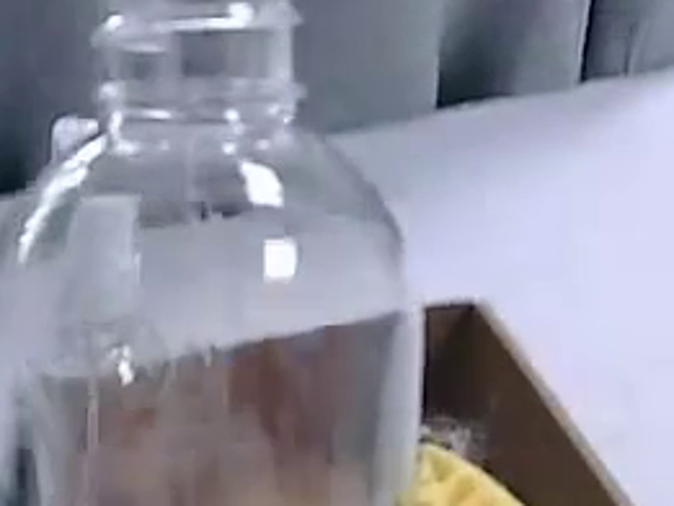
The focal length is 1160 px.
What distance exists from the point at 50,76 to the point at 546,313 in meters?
0.22

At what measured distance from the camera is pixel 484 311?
37.0 cm

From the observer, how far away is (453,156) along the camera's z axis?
1.720 feet

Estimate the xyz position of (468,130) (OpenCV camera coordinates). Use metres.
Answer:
(0.059, -0.055, 0.541)

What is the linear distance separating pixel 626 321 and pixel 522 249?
52mm

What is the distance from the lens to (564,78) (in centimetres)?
57.1

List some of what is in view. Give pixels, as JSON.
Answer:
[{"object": "clear uncapped bottle", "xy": [200, 272]}]

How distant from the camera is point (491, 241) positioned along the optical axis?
475mm

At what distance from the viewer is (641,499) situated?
0.37 metres

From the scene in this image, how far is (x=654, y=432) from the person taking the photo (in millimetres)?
395

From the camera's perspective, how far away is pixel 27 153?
50.2 centimetres

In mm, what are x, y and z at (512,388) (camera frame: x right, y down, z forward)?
(51, 40, 356)

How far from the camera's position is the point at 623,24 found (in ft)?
1.86

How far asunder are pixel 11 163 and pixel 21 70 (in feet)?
0.15
